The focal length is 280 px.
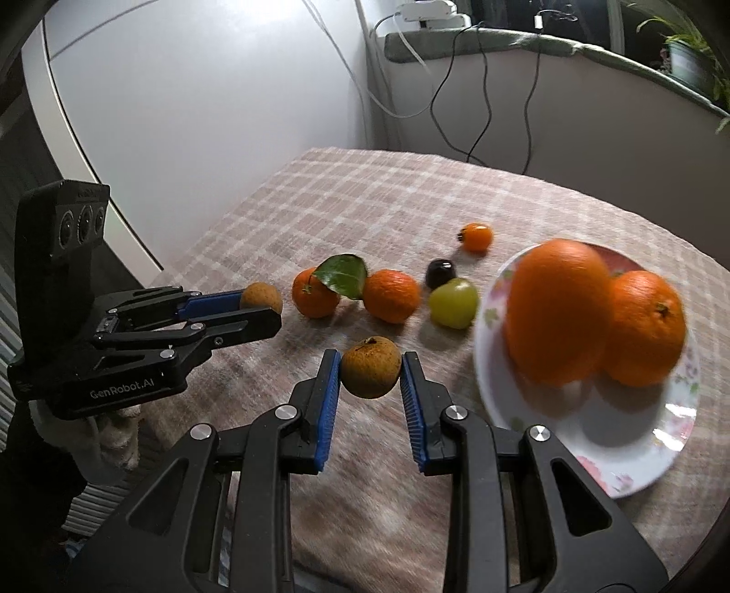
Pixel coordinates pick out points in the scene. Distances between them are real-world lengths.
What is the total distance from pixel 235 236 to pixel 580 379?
0.374 m

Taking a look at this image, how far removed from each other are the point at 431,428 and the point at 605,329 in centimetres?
9.7

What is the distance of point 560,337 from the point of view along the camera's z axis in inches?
4.12

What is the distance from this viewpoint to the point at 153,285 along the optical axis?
0.316 meters

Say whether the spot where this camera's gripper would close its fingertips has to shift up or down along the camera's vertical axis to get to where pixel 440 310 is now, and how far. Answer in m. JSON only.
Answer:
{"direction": "up", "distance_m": 0.022}

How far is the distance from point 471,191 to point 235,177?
36.2 centimetres

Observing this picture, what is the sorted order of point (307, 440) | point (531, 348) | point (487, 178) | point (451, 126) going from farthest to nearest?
point (451, 126) > point (487, 178) > point (531, 348) > point (307, 440)

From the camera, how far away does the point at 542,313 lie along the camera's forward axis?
0.112 meters

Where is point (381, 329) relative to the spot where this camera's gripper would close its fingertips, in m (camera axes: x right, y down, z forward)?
(0.009, -0.007, 0.069)

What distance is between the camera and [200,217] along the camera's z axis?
37.7 centimetres

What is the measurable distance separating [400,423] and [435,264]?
4.52 inches

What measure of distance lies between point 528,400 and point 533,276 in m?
0.069

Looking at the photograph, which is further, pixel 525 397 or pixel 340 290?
pixel 340 290

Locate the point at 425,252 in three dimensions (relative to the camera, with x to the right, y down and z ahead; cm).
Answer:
(5.1, -3.1, 24.1)

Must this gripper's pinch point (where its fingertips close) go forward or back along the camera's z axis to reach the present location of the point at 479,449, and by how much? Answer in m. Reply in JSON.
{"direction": "back", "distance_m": 0.068}

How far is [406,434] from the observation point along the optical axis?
0.478 ft

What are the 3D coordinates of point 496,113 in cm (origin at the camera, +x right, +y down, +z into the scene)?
(26.9, -36.1, 45.6)

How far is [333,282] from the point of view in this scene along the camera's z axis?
18.9cm

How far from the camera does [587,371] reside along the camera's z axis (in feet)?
0.341

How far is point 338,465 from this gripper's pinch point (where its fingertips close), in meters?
0.070

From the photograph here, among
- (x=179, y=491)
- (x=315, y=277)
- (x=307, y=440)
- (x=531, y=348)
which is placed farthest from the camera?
(x=315, y=277)

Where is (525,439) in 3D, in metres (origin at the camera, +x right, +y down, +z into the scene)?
(0.046, 0.044, 0.063)

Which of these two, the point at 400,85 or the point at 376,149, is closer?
the point at 400,85

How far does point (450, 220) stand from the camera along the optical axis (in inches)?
10.36

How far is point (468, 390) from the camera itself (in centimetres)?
15.5

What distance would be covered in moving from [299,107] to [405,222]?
368 millimetres
